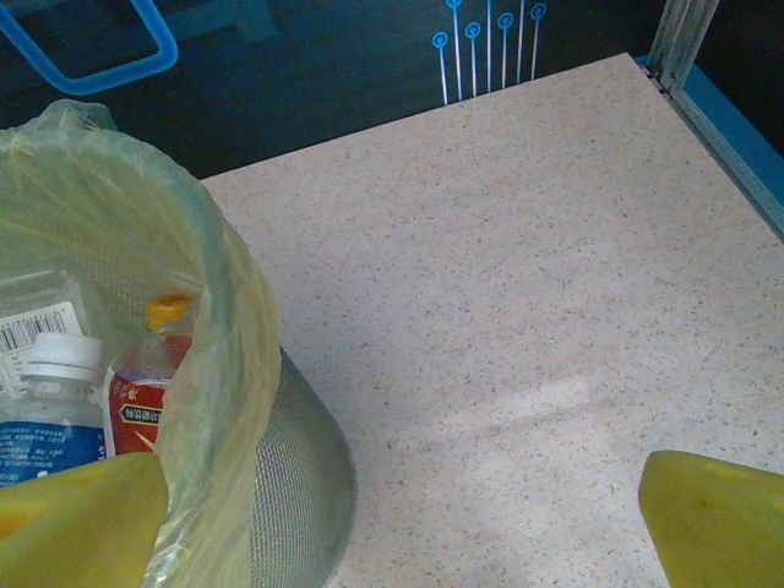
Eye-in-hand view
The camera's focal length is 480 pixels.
Would packing the orange cap at 164,309 away shrink the tally of items left of the gripper in the camera's view? Yes.
Should a person facing the camera turn left to look at the orange cap at 164,309? No.
